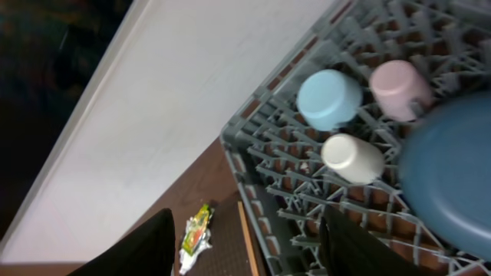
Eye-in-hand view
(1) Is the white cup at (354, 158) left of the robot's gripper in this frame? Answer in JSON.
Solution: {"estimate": false}
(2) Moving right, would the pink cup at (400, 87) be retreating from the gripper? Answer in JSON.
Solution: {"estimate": true}
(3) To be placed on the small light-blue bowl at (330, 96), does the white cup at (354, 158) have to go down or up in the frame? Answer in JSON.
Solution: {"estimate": "up"}
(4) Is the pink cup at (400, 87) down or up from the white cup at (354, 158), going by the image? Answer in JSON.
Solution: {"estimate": "up"}
